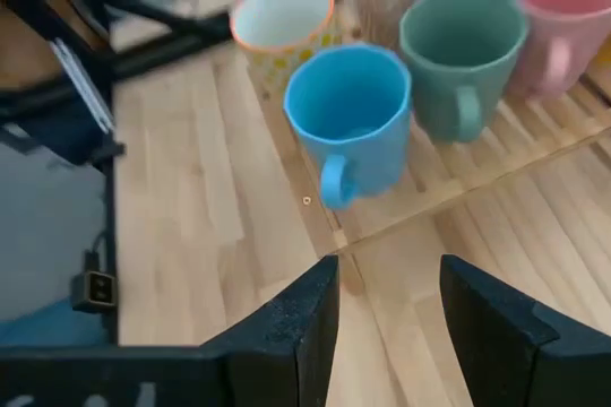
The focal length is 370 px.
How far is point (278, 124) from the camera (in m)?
0.378
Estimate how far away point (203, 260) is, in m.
0.507
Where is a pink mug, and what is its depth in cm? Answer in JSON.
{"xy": [571, 23], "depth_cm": 25.4}
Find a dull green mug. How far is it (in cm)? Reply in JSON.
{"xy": [464, 35], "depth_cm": 29.9}
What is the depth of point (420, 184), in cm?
32.8
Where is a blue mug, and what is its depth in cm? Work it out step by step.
Position in the image: (351, 86)
Opposite edges: (328, 48), (387, 188)
Span in the image = √((387 − 328)² + (188 − 48)²) = 152 px
True span ≈ 11.8 cm
Depth = focal length × true span / span in the image = 370 × 11.8 / 152 = 28.7 cm
